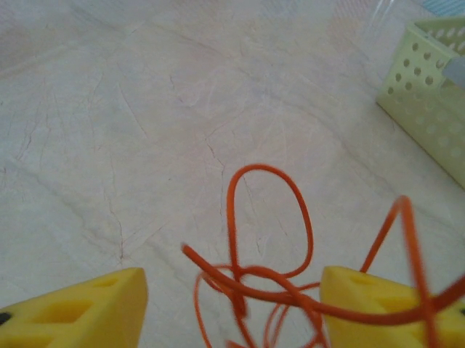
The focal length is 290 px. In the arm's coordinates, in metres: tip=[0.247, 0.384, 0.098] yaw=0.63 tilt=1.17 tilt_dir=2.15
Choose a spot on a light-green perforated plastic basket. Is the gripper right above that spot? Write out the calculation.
Light-green perforated plastic basket: at (423, 101)
Where the gripper would land: (213, 337)
Gap right in the picture ≈ 0.180 m
Gap up in the picture ≈ 0.183 m
Picture right, in the arm's axes = (cos(yaw), sin(yaw)) = (cos(0.63), sin(0.63)) = (0.808, 0.589)
Picture up, in the arm's axes = (-sin(yaw), cos(yaw)) = (-0.589, 0.808)
Move = gap right · picture right + gap up · picture up = 0.180 · (0.808, 0.589) + 0.183 · (-0.589, 0.808) = (0.038, 0.254) m
Target = tip + move = (0.247, 0.384) + (0.038, 0.254) = (0.285, 0.638) m
Distance to move = √(0.038² + 0.254²) = 0.257 m
Lined up (within 0.02 m)? 0.257 ≥ 0.02, so no
